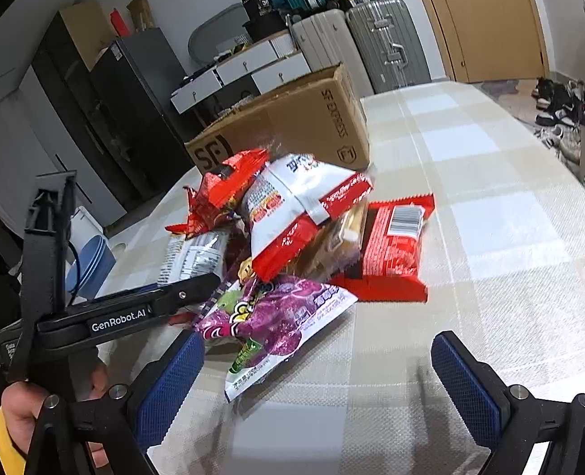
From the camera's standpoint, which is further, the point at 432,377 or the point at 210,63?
the point at 210,63

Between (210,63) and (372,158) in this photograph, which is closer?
(372,158)

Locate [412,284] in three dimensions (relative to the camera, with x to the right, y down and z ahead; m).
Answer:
(0.077, 0.030, 0.164)

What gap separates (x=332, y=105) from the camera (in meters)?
0.263

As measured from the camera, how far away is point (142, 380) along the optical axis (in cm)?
7.2

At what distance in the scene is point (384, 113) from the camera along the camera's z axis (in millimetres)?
449

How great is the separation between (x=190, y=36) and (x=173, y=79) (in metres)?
0.424

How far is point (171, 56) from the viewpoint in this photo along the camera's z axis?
195.8 centimetres

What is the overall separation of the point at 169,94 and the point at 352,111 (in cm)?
230.8

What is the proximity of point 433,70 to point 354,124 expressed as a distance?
2124mm

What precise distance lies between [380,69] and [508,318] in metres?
1.875

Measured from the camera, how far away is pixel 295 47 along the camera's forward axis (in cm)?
146.2

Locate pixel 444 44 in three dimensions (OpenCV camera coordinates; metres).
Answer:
(1.106, -1.522, 1.495)

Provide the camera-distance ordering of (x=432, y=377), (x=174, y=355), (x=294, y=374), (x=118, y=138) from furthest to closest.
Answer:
(x=118, y=138) → (x=294, y=374) → (x=432, y=377) → (x=174, y=355)

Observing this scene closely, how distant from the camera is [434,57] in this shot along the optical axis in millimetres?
1609

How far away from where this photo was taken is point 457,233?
7.42 inches

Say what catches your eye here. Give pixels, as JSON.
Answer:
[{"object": "purple candy bag", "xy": [274, 318]}]

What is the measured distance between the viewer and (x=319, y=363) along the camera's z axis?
0.170 metres
